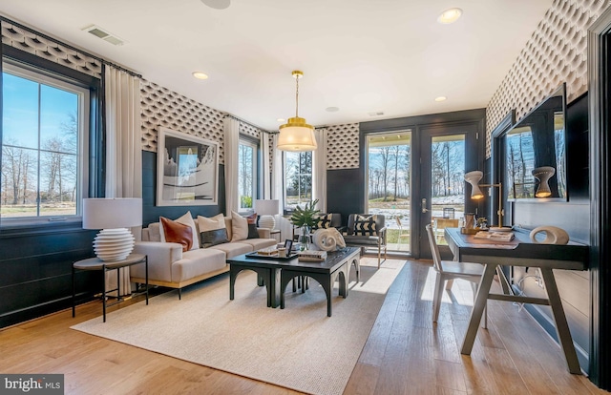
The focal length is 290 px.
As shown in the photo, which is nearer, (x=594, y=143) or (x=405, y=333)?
(x=594, y=143)

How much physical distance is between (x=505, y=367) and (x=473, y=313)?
357mm

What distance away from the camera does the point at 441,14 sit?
247 centimetres

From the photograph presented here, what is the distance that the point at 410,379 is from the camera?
5.88ft

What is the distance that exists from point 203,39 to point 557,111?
3072mm

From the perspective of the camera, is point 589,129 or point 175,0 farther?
point 175,0

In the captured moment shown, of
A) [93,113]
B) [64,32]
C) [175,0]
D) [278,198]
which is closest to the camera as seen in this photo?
[175,0]

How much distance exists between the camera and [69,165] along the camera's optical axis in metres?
3.12

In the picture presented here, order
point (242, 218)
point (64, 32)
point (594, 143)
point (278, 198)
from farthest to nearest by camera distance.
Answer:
1. point (278, 198)
2. point (242, 218)
3. point (64, 32)
4. point (594, 143)

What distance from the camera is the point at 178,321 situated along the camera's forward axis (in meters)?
2.65

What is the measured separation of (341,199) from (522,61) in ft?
12.2

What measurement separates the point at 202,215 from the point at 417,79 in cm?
383

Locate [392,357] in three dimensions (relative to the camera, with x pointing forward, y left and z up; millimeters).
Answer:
(2051, -617, -1129)

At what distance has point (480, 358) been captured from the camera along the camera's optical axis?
2037mm

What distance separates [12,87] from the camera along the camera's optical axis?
271cm

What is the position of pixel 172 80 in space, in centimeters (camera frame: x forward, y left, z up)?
(390, 179, 157)

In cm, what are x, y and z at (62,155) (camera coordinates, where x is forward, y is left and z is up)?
(307, 257, 45)

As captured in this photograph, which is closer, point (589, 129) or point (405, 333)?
point (589, 129)

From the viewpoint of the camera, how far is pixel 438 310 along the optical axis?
8.63 ft

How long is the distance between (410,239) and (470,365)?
3.81m

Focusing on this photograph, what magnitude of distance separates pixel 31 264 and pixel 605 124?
454 centimetres

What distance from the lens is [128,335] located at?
93.2 inches

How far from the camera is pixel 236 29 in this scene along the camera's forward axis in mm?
2691
